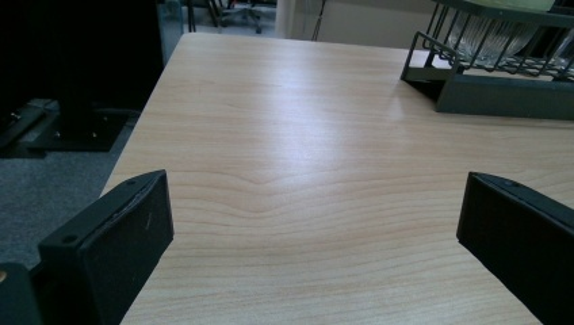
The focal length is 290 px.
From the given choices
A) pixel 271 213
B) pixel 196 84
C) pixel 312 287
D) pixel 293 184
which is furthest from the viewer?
pixel 196 84

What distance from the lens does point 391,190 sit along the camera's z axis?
20.2cm

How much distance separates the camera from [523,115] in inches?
12.84

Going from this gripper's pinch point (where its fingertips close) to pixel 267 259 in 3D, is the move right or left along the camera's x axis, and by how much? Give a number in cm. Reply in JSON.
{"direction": "left", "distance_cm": 2.0}

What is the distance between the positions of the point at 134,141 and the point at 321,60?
0.927 feet

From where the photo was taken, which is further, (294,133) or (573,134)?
(573,134)

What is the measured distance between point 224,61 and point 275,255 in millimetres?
282

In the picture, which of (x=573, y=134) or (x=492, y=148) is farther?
(x=573, y=134)

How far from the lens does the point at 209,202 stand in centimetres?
17.5

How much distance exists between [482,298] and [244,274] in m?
0.118

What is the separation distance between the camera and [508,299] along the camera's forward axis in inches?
5.71

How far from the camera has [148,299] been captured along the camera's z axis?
0.127 m

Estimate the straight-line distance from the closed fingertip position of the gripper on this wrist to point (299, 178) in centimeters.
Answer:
8.9

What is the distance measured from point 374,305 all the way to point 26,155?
1415mm

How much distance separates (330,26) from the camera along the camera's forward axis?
1.542 m

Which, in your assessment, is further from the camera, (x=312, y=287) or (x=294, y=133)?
(x=294, y=133)

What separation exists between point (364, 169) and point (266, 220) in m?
0.089

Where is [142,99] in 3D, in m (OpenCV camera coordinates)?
(-0.667, -0.292, 1.353)

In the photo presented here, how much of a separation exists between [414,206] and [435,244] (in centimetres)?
3.0

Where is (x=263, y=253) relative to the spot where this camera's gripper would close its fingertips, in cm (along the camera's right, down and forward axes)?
(-2.2, 4.0, 3.8)

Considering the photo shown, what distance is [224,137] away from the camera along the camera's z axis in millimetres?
231

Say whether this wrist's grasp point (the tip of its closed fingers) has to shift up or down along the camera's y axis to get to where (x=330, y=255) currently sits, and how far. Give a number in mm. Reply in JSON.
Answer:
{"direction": "down", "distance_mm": 41}

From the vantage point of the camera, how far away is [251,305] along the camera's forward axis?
130 mm

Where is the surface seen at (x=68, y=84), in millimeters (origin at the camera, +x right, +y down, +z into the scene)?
(-827, -295, 1102)

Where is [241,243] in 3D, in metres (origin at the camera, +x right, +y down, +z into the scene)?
(-0.024, 0.042, 0.155)

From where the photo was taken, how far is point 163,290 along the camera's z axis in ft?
0.429

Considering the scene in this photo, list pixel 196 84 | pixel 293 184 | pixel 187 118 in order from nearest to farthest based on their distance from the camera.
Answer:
pixel 293 184 → pixel 187 118 → pixel 196 84
